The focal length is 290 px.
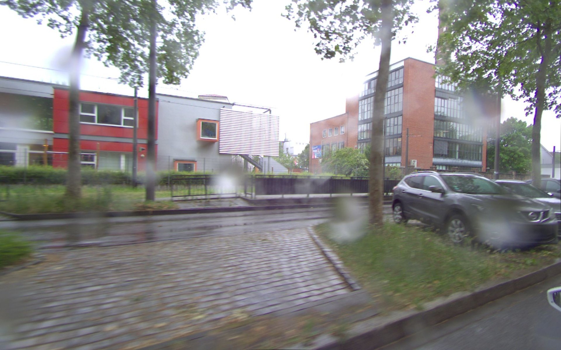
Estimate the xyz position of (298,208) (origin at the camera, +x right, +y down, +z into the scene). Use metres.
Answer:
(0.74, 1.39, 13.41)

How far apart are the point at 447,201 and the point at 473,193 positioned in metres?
0.58

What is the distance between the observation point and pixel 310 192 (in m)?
13.9

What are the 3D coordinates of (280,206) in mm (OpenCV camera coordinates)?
(-104, 1256, 12985)

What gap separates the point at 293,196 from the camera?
13.4 m

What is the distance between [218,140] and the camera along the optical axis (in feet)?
87.1

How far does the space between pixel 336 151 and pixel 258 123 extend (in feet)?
40.7

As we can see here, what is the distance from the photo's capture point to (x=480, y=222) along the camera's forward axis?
221 inches

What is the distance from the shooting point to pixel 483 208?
5681 millimetres

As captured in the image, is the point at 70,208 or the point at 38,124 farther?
the point at 38,124

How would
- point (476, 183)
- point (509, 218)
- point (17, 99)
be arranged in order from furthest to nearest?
1. point (17, 99)
2. point (476, 183)
3. point (509, 218)

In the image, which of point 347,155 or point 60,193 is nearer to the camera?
point 60,193

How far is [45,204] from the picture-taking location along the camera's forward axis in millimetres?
8497

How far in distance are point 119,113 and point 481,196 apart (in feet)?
80.5

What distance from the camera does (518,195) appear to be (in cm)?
529

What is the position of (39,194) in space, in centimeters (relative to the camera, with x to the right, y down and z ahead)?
(-743, 50, 880)

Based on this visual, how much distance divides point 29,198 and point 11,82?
19.0m

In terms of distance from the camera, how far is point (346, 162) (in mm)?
34560

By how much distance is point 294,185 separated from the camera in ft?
44.9

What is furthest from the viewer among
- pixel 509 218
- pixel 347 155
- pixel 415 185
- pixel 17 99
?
pixel 347 155

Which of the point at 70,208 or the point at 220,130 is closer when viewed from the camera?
the point at 70,208

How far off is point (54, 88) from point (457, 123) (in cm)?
5100

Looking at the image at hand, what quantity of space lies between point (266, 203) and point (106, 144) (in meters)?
16.8
